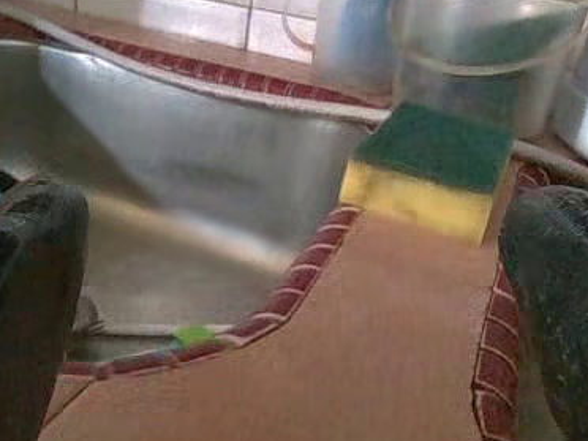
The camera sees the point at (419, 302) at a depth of 9 in.
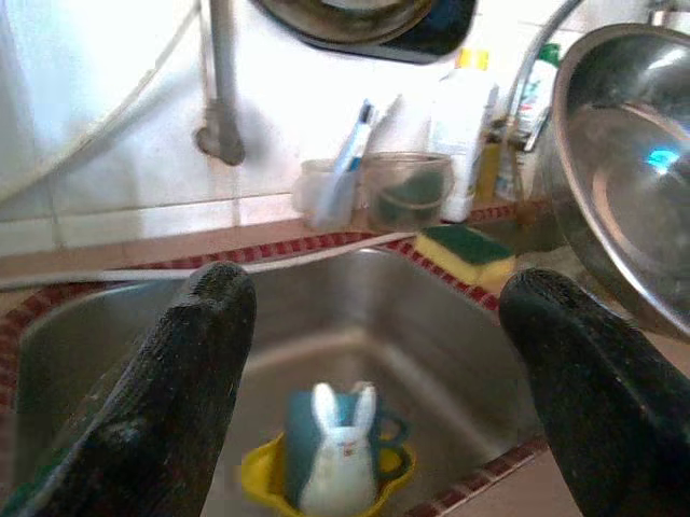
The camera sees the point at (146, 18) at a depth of 16 in.
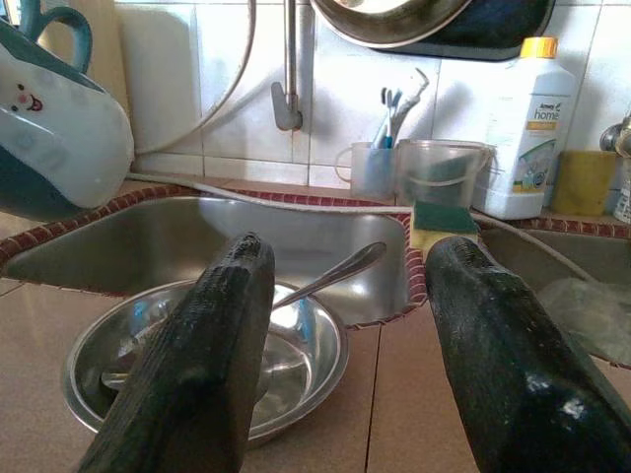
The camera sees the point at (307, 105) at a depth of 25 in.
